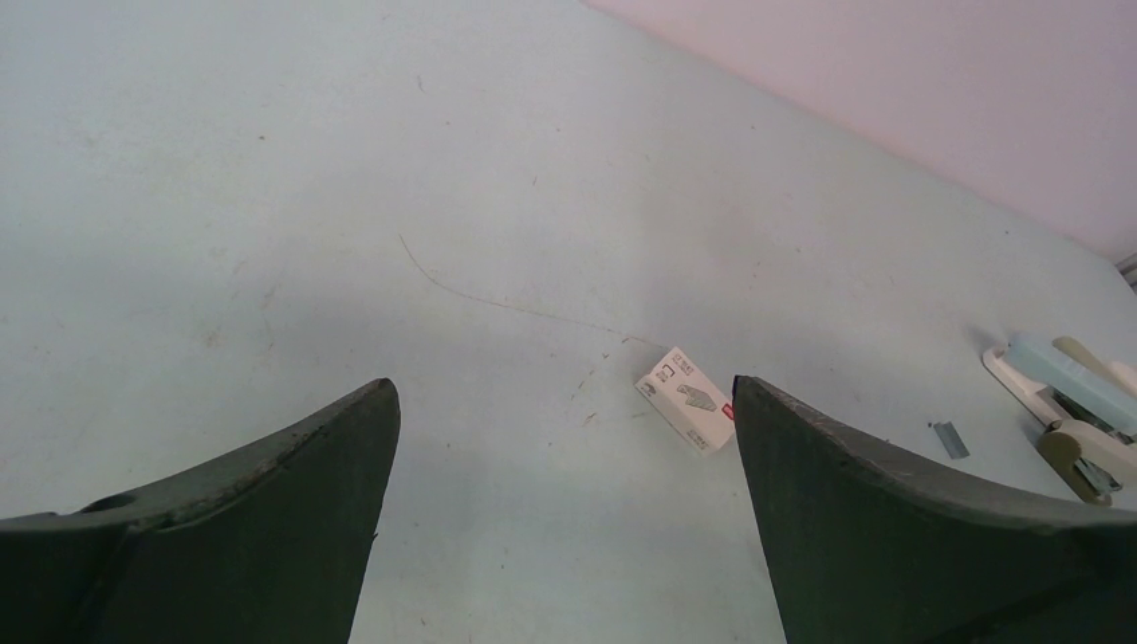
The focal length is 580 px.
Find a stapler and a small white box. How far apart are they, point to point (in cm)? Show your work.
Stapler: at (1075, 389), depth: about 44.7 cm
Small white box: at (676, 388), depth: about 30.8 cm
Gap in the image plane: about 34.0 cm
Depth gap = 44.7 - 30.8 = 13.9 cm
Total distance = sqrt(gap in the image plane^2 + depth gap^2) = sqrt(34.0^2 + 13.9^2) = 36.7 cm
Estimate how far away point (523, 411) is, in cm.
28.3
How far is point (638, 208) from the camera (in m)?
0.413
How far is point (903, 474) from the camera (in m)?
0.084
